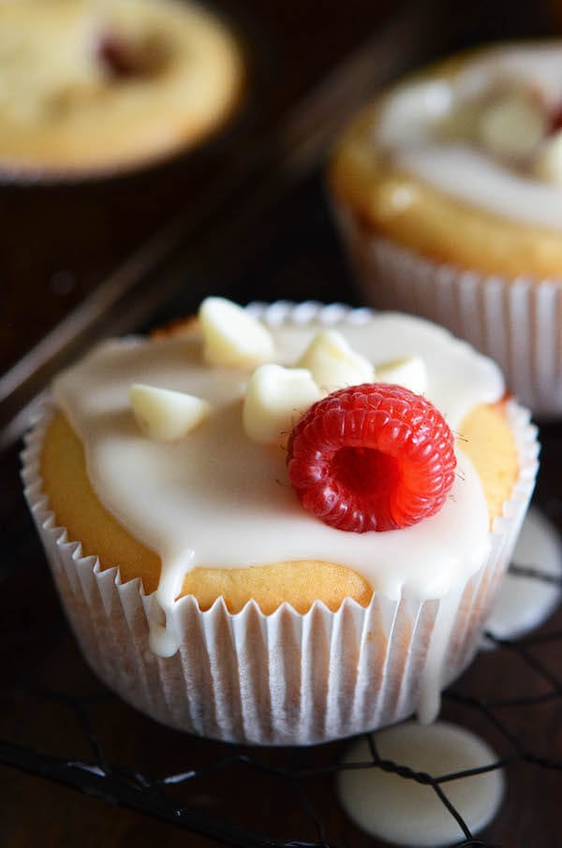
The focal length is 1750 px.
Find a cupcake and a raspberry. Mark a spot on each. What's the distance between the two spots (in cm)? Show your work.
Cupcake: at (282, 515), depth ~ 22.2 cm
Raspberry: at (372, 458), depth ~ 22.0 cm
Difference in the image plane ~ 1.3 cm
Depth difference = 22.2 - 22.0 = 0.2 cm
Straight-line distance = sqrt(difference in the image plane**2 + depth difference**2) = sqrt(1.3**2 + 0.2**2) = 1.3 cm
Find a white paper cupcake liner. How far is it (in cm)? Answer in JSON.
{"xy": [281, 645], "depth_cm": 22.3}
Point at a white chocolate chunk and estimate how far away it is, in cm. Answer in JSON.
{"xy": [276, 402], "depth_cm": 22.7}
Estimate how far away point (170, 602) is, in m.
0.22
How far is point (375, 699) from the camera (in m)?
0.23
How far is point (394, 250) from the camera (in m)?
0.29
